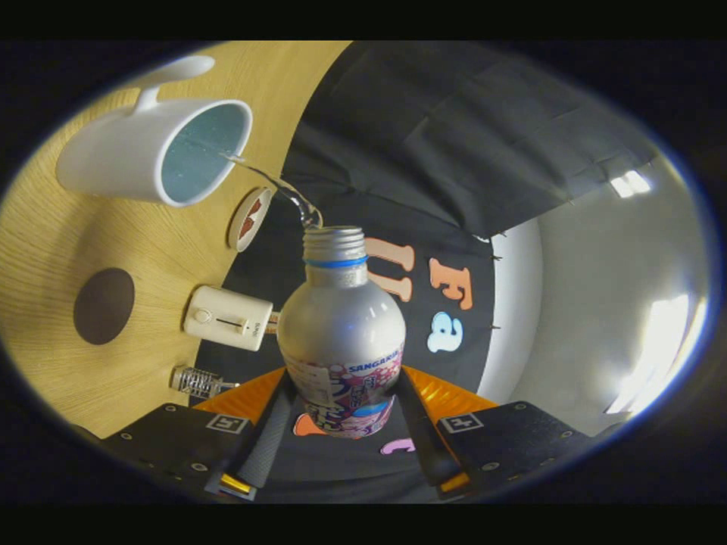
Which one's nearer, the spot at <532, 324> or the spot at <453, 410>?
a) the spot at <453, 410> b) the spot at <532, 324>
Answer:
a)
For this photo, is the spot at <316, 294> or the spot at <167, 374> closer to the camera?
a) the spot at <167, 374> b) the spot at <316, 294>
Answer:
b)
What depth does the camera see the spot at <280, 206> at?
a) 34 centimeters b) 55 centimeters c) 88 centimeters d) 21 centimeters
Answer:
c)
So how far is the spot at <453, 410> from the spot at <340, 276>?
a) 6 centimeters b) 9 centimeters
Answer:
b)
I'd like the distance from the camera to the spot at <340, 276>.
a) 10 centimeters b) 5 centimeters
Answer:
a)
So how far away from us is the spot at <438, 142> in this picture?
a) 69 centimeters b) 219 centimeters c) 102 centimeters d) 149 centimeters
Answer:
a)
